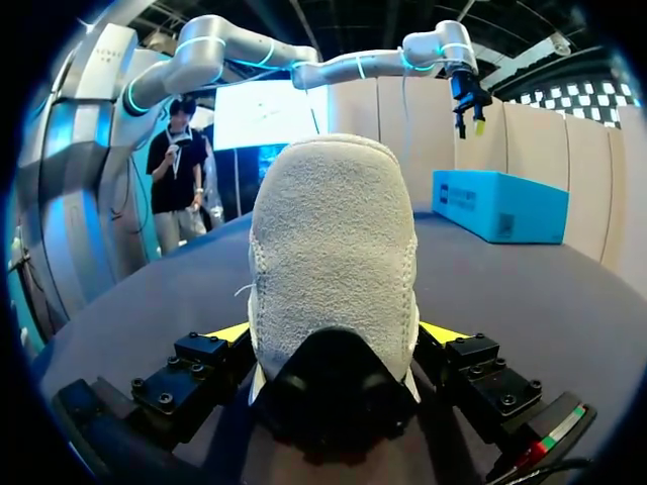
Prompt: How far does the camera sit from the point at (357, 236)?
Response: ~69 mm

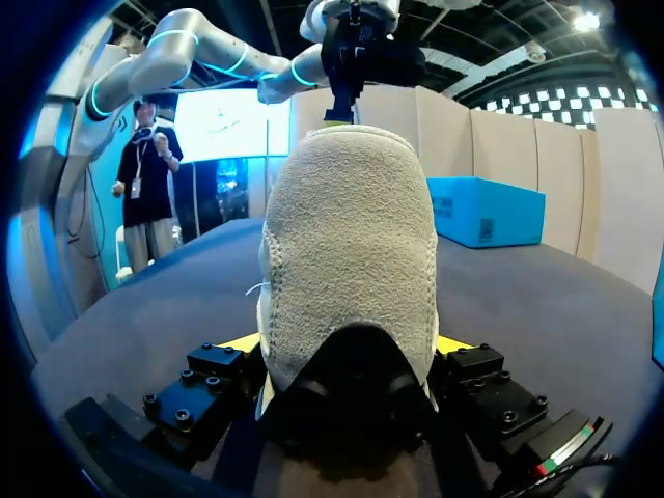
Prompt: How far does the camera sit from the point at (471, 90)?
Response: ~3419 mm

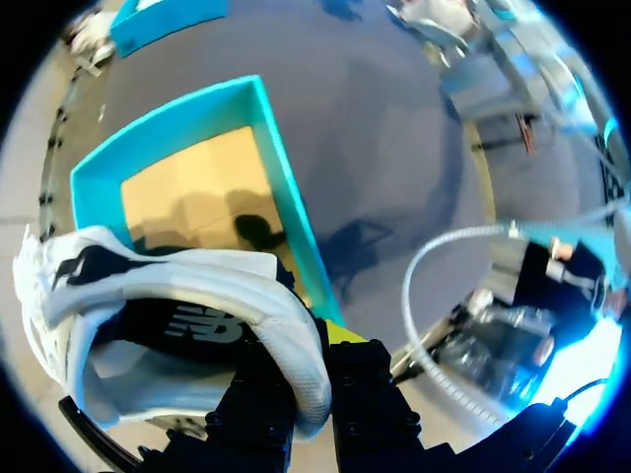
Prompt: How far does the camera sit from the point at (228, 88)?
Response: ~185 mm

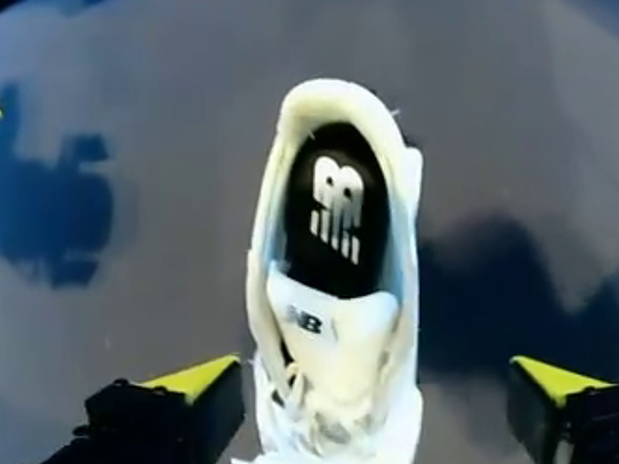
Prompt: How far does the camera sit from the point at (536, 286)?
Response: ~245 mm

